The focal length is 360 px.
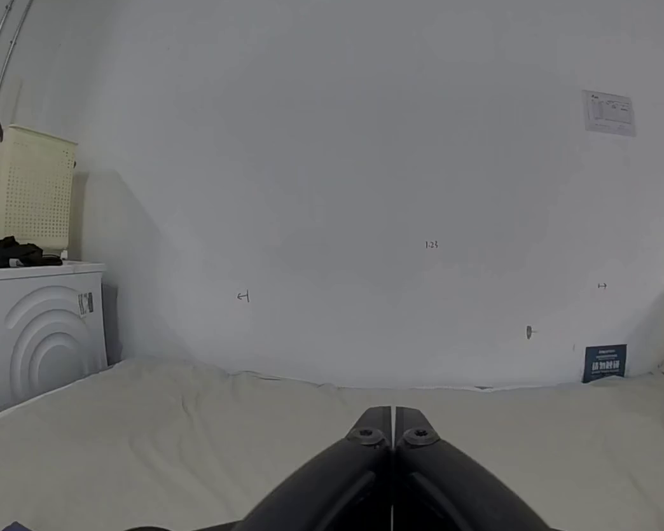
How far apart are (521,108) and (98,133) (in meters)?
1.793

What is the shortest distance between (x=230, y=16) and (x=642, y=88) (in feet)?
5.514

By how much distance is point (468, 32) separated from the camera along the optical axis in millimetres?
1053

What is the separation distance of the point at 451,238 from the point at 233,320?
80.0 cm

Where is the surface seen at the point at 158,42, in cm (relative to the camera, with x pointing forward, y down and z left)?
(134.5, -98.0, 83.5)

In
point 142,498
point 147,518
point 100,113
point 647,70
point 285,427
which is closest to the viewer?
point 147,518

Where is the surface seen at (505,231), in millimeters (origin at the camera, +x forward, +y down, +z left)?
(1060, -109, -550)

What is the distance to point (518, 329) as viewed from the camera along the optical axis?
1057mm

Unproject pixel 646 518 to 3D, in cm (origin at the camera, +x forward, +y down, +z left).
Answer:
(32.3, 41.9, -46.5)

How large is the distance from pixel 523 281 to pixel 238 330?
0.985 meters

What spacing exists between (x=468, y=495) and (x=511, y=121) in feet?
4.086

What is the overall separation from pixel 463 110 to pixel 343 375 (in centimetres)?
97.5

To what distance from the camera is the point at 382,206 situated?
1145 millimetres

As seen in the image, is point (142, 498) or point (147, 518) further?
point (142, 498)

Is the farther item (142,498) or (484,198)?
(484,198)

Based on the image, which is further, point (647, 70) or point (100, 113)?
point (100, 113)

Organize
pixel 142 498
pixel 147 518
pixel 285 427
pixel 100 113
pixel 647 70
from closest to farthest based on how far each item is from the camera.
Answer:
pixel 147 518 < pixel 142 498 < pixel 285 427 < pixel 647 70 < pixel 100 113

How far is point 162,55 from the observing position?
52.66 inches

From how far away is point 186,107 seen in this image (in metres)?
1.303

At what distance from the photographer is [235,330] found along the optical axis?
4.160 feet

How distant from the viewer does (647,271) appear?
93.7 cm

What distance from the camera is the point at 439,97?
109.1 centimetres

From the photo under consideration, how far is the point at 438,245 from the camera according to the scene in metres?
1.109
